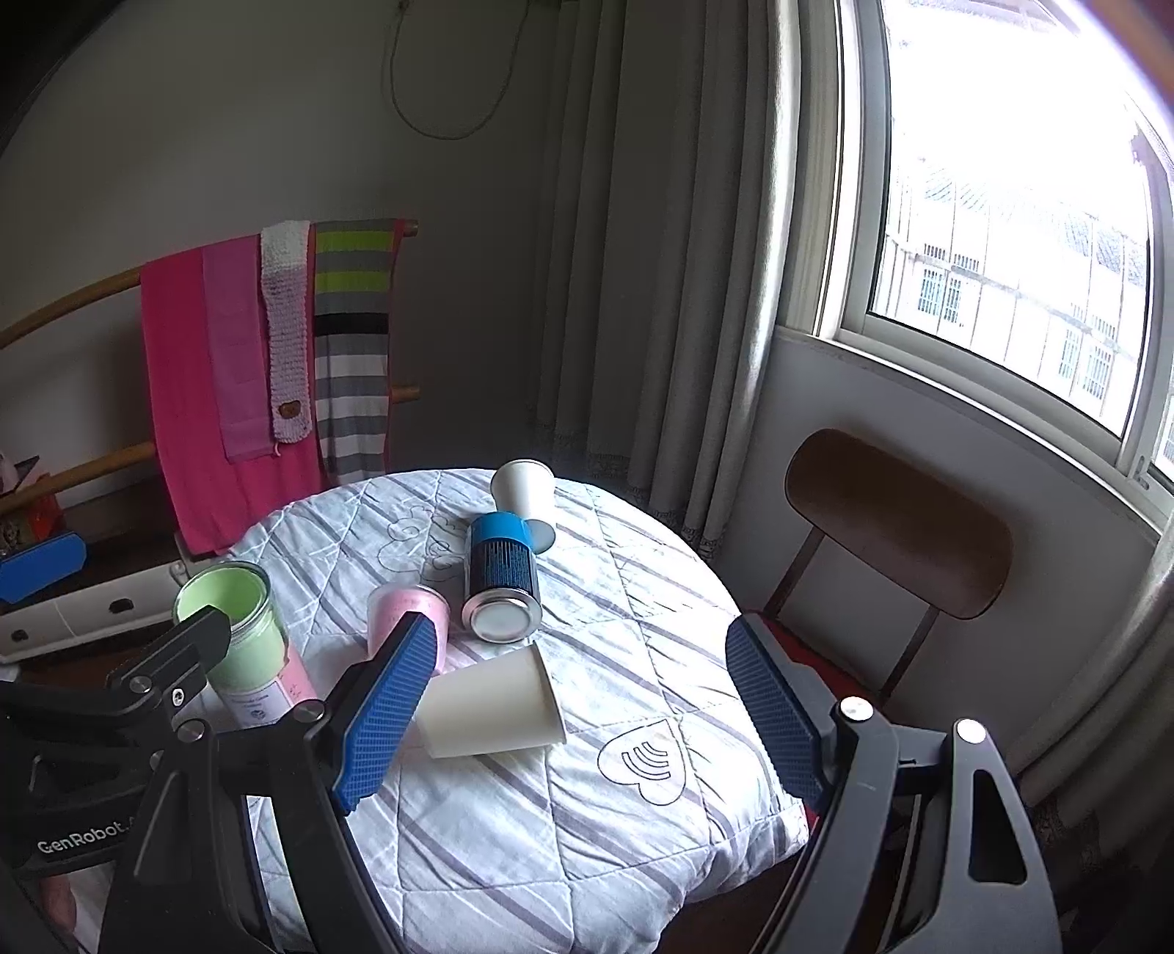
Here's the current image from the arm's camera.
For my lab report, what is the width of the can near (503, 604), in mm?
Approximately 57 mm.

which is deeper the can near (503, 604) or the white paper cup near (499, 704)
The can.

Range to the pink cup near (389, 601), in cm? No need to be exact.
Approximately 31 cm.

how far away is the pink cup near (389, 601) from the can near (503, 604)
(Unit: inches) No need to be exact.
Approximately 3 in.

